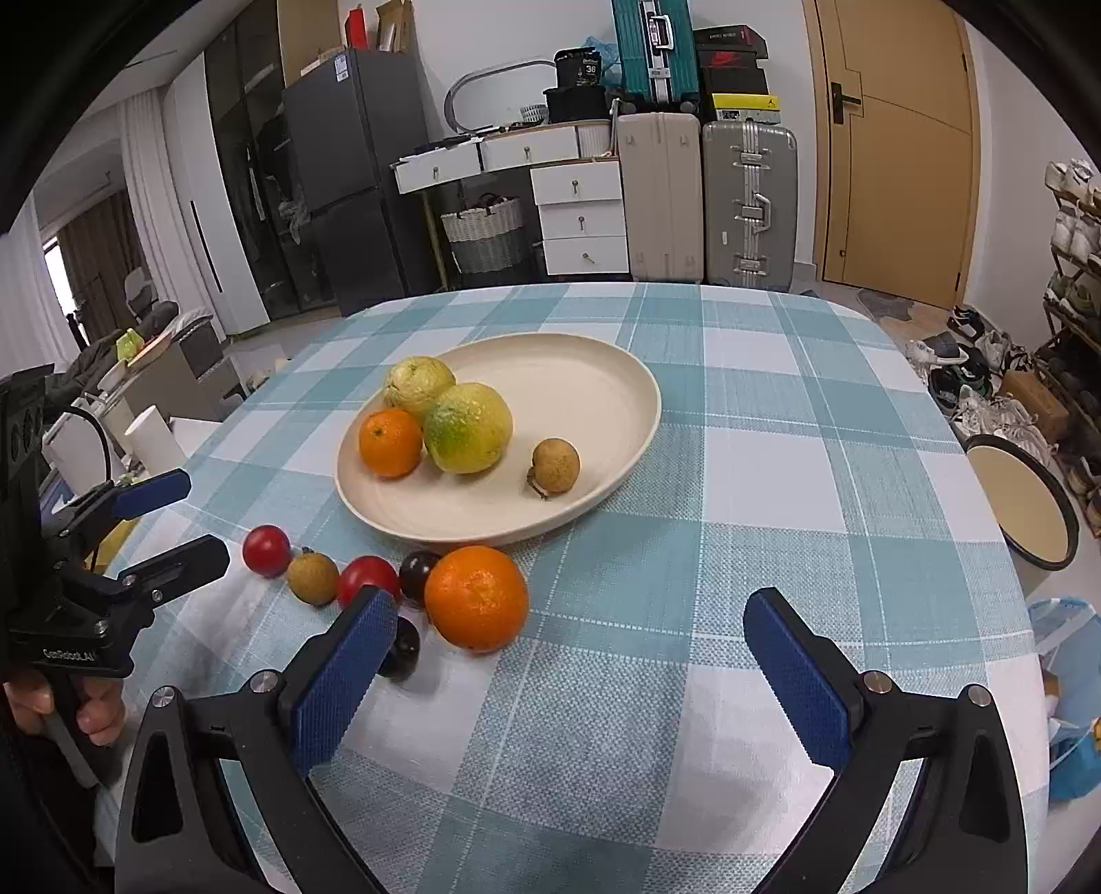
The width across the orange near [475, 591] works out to 41 mm.
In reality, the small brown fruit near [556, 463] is 24 mm wide.
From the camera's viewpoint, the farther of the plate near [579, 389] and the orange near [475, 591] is the plate.
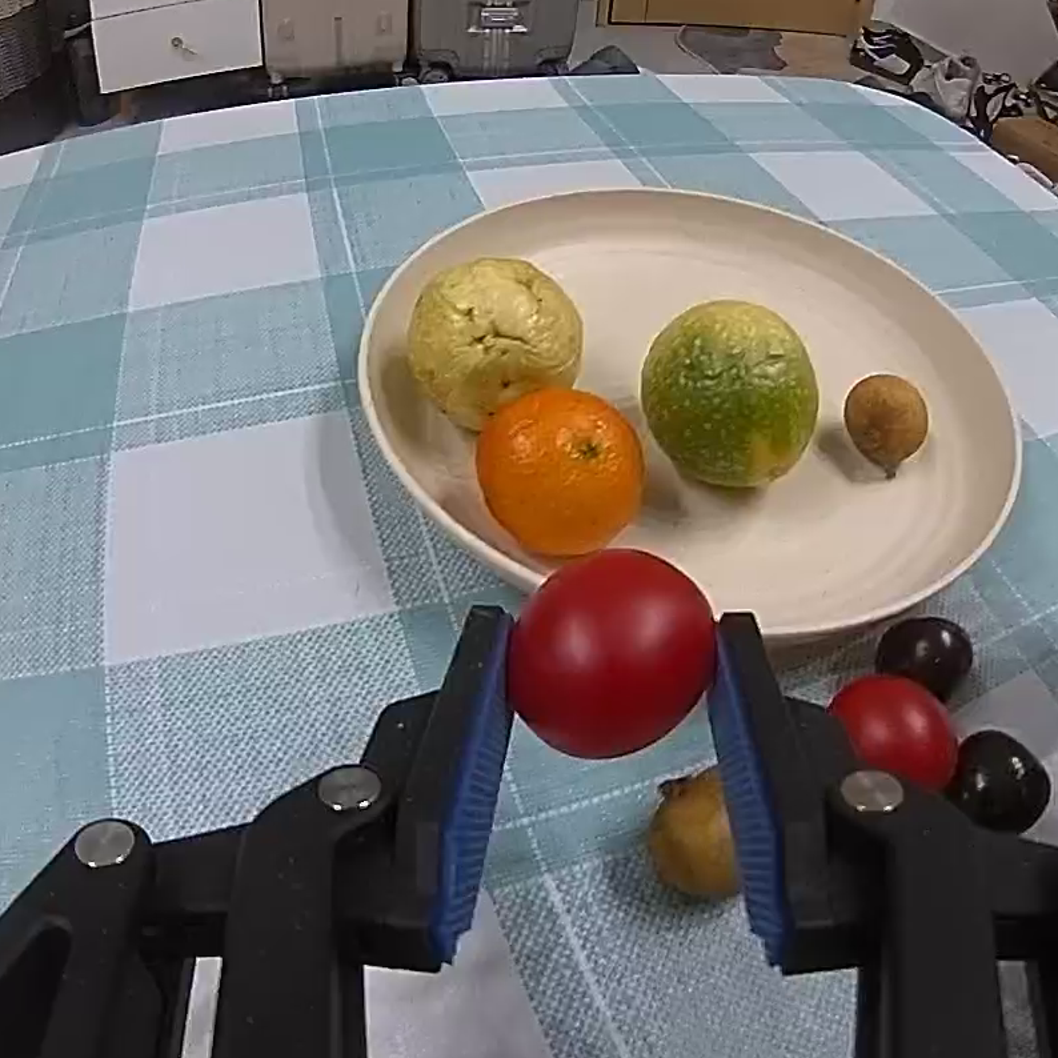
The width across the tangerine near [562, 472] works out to 45 mm.
